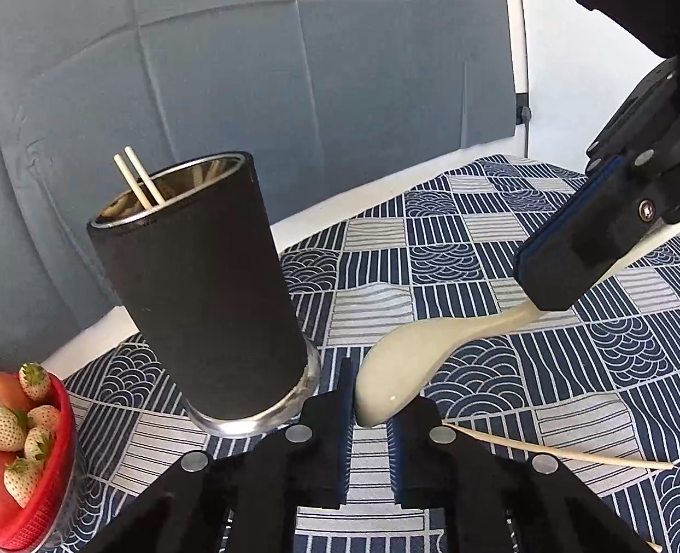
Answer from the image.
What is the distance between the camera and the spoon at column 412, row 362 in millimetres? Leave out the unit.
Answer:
92
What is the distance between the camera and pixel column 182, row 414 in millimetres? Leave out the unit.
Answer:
227
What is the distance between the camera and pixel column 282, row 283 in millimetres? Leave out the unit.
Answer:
211
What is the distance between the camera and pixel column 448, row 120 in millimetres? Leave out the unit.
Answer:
581
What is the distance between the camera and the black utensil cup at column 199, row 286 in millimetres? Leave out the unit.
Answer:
154
